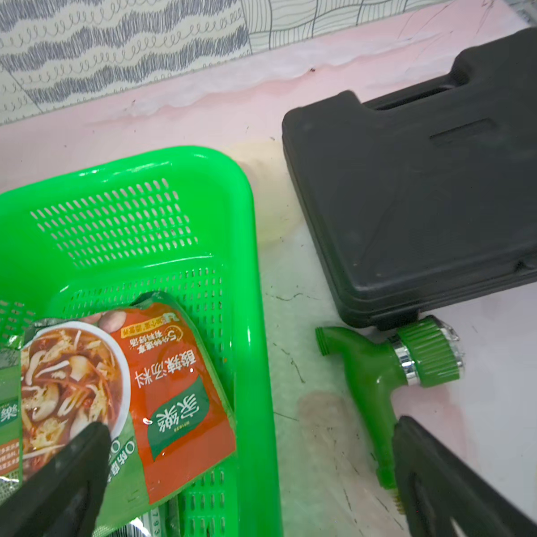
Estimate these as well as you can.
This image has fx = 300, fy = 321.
Q1. Were the green tap fitting exchanged with an item placed at the very middle of the picture, in which direction, right or left, would the item be carried?
A1. Right

Q2. Swinging the camera right or left would put the green tap fitting closer to the centre of view. Which is it?
A2. Right

